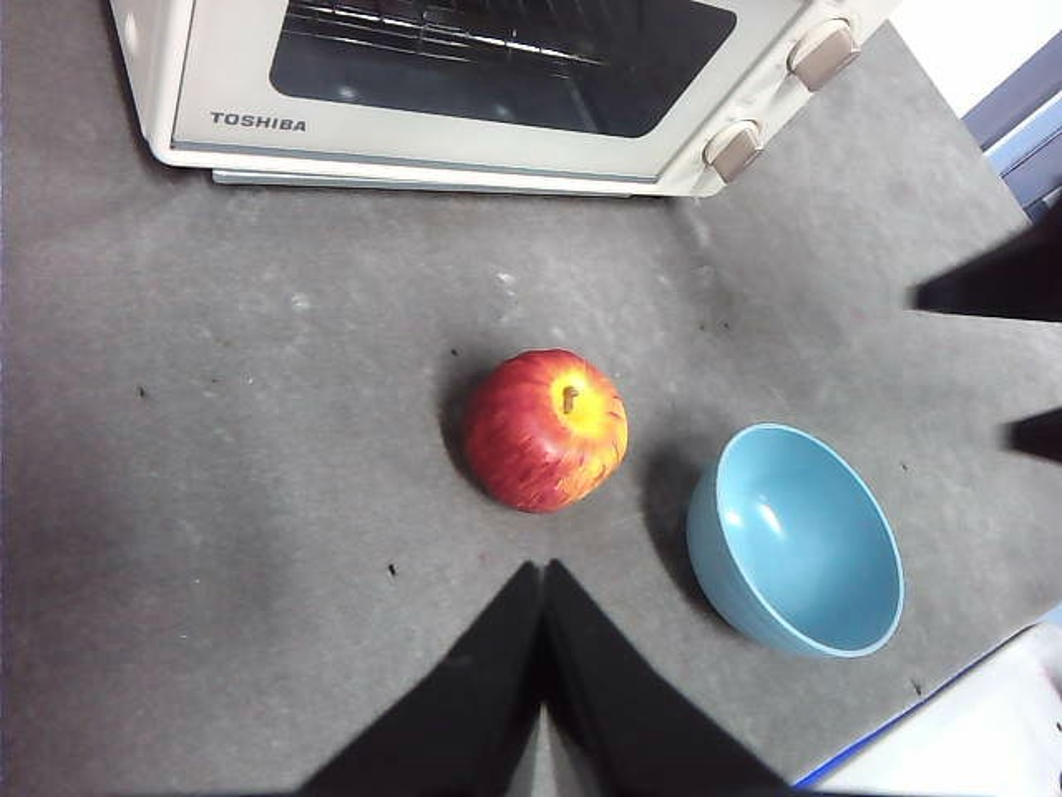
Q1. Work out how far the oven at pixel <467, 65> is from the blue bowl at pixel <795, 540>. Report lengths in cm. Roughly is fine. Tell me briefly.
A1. About 31 cm apart.

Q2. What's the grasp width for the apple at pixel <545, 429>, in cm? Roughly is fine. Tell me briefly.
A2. Around 8 cm, I'd say.

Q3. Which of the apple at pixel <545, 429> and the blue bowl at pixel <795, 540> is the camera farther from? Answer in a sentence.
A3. My answer is the blue bowl.

